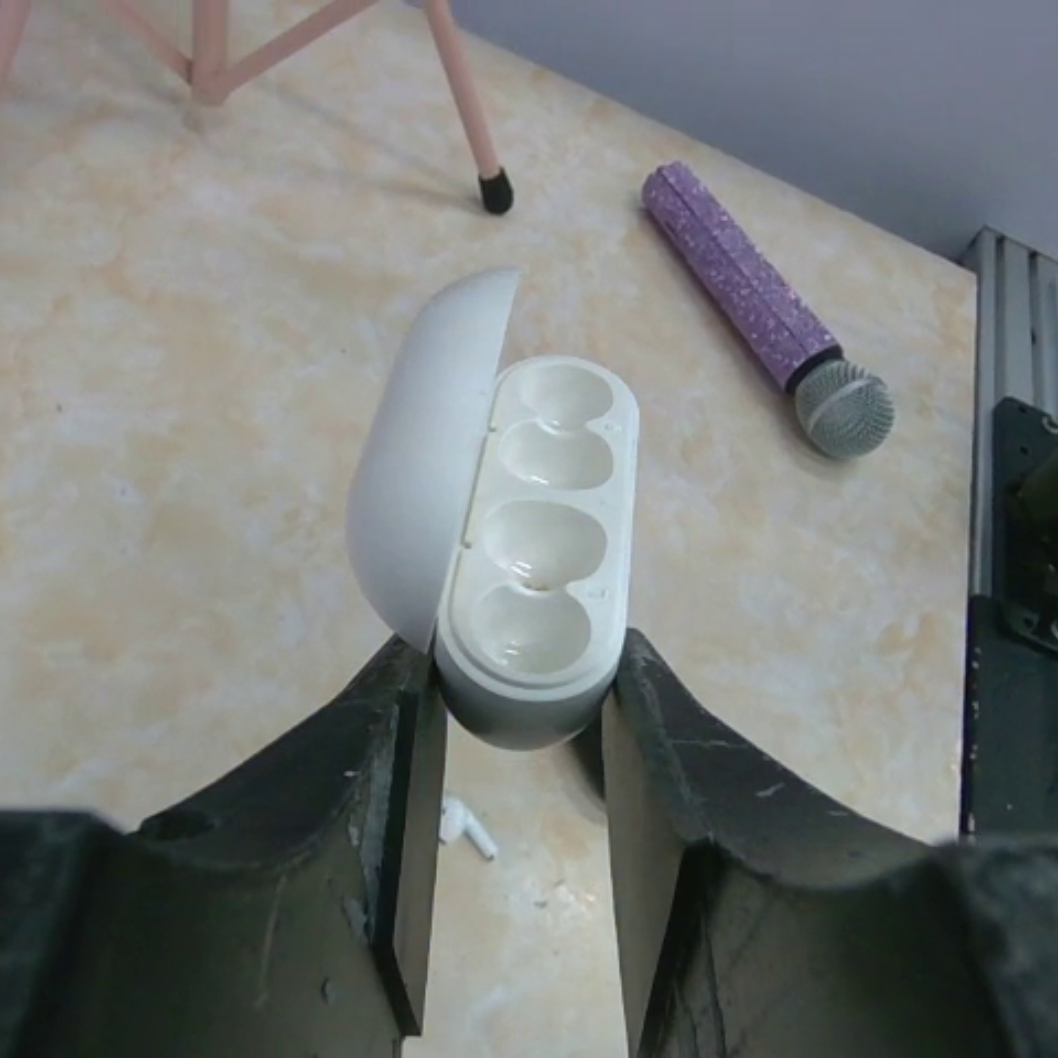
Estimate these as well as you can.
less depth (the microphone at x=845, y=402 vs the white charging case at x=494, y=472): the white charging case
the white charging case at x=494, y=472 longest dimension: 6.6 cm
